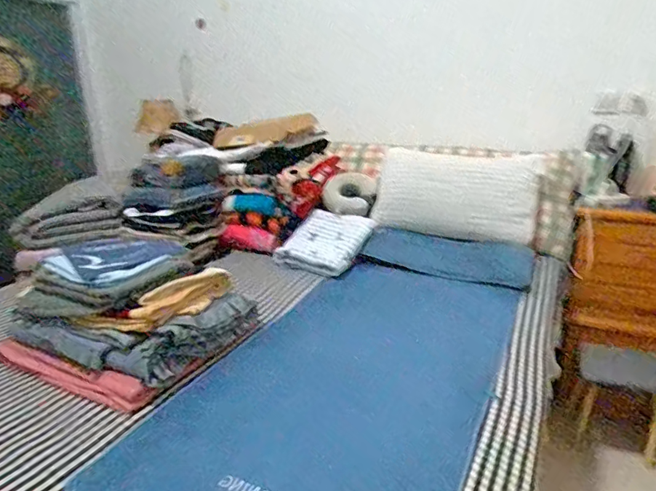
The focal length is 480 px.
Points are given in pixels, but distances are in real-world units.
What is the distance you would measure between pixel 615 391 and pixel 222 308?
1591mm

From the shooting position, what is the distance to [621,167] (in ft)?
6.673

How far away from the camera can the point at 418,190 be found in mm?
2042

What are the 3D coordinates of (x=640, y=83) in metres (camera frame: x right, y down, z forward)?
(1.234, -0.642, 1.907)

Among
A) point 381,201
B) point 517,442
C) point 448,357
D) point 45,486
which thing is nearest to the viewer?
point 45,486

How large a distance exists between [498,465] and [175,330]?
760 millimetres

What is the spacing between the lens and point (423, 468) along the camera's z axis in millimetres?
965

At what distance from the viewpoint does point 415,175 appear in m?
2.033

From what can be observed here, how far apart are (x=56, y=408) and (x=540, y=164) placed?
1.880 m

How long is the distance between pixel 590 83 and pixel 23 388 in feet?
7.343

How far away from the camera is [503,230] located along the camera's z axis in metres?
1.986

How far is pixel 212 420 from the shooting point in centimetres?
102.4

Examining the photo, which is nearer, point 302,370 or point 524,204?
point 302,370

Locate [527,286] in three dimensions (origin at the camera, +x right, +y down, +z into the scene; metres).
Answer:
(0.691, 0.140, 1.673)

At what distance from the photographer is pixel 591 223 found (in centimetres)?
181.9

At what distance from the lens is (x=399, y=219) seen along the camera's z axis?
2.040m

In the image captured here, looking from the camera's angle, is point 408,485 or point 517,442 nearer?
point 408,485

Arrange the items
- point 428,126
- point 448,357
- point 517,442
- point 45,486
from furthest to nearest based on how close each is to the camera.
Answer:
1. point 428,126
2. point 448,357
3. point 517,442
4. point 45,486

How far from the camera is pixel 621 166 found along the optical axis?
6.666ft

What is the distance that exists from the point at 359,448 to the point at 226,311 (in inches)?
20.16

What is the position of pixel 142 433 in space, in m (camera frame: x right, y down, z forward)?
(-0.382, 0.387, 0.994)

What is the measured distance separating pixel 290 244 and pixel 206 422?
0.896 meters

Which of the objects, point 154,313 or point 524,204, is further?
point 524,204
